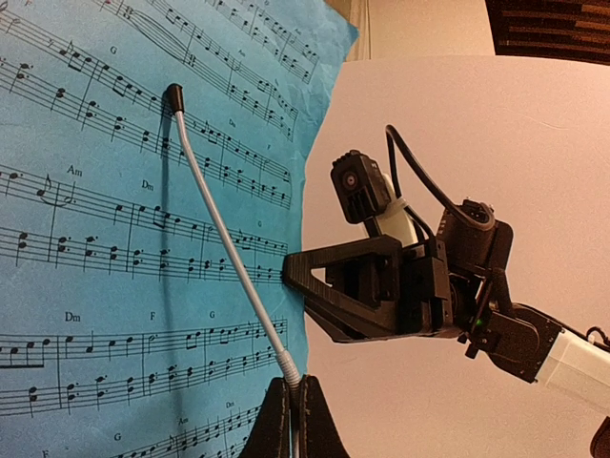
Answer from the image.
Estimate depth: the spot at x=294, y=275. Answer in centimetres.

17.0 cm

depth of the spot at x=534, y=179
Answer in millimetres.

437 mm

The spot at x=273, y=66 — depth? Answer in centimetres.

16.6 cm

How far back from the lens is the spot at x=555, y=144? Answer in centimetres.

42.2 cm

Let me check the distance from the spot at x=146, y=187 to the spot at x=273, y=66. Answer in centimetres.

10.5 cm

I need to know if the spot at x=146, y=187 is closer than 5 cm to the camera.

no

